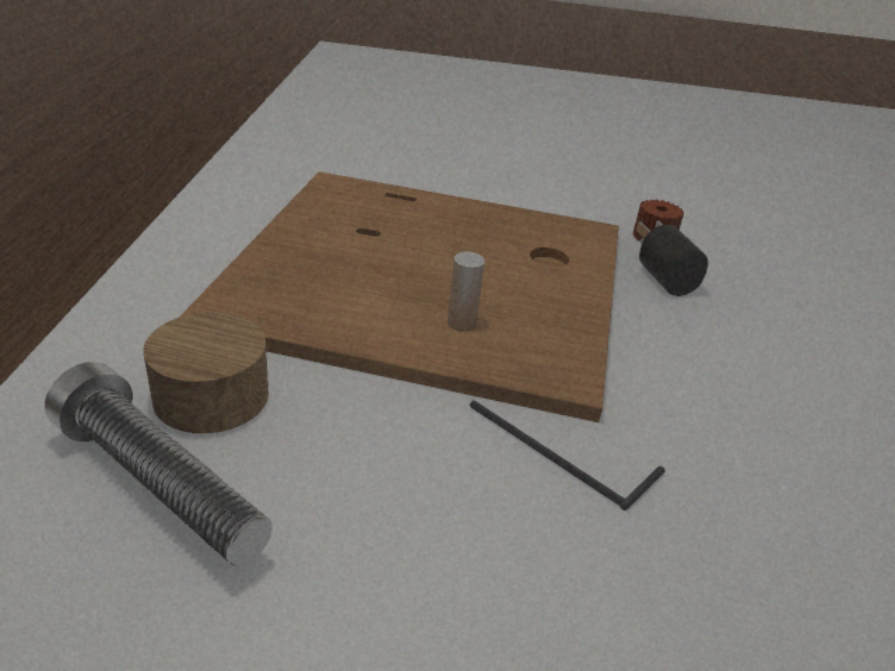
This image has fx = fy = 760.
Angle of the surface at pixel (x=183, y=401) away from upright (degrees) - 0°
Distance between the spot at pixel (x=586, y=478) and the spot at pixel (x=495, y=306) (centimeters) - 12 cm
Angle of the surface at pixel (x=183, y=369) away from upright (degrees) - 90°
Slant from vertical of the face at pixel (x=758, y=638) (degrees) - 90°
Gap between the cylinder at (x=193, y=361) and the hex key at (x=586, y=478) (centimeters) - 9 cm
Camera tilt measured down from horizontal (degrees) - 35°
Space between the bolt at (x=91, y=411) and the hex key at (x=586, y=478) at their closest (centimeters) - 12 cm
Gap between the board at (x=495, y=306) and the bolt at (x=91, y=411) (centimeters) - 6 cm
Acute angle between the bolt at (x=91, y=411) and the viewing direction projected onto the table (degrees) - 54°
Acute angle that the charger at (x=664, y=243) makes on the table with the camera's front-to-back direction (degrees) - 19°
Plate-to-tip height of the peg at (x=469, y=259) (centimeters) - 4 cm
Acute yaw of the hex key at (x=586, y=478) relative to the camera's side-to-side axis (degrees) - 43°
